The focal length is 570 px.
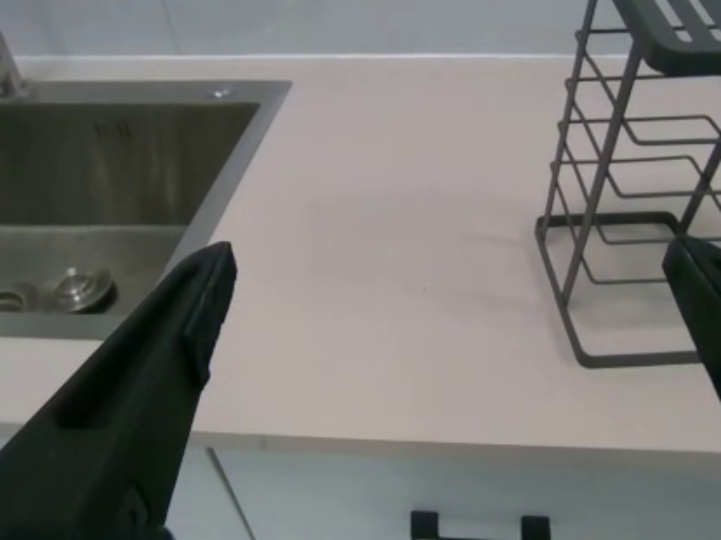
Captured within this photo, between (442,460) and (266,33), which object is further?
(266,33)

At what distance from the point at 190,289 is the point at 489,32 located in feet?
2.382

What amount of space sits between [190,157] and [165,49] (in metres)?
0.191

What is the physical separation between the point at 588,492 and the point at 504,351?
10.6 cm

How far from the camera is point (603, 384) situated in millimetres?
343

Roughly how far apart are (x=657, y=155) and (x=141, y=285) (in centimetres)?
59.3

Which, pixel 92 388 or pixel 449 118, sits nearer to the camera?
pixel 92 388

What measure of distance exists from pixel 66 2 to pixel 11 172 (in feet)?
0.755

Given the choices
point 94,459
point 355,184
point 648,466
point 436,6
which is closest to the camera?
point 94,459

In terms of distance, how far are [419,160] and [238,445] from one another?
1.078 ft

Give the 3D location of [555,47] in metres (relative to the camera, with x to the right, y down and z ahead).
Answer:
(0.257, -0.292, 0.735)

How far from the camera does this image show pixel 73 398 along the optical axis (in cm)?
8.4

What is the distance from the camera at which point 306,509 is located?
1.341ft

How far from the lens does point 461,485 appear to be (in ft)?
1.188

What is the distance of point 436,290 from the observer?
0.418 metres

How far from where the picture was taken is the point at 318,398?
0.354m

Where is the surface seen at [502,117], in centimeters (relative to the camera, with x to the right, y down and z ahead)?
(15.7, -16.7, 61.6)

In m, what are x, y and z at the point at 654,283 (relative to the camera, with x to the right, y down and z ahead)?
(0.218, 0.010, 0.401)

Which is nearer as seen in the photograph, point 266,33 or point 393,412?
point 393,412

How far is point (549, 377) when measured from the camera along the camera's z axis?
1.149ft

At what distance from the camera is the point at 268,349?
0.389m

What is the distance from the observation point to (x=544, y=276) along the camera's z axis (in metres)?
0.420

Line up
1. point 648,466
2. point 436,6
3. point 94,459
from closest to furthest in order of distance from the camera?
point 94,459 → point 648,466 → point 436,6
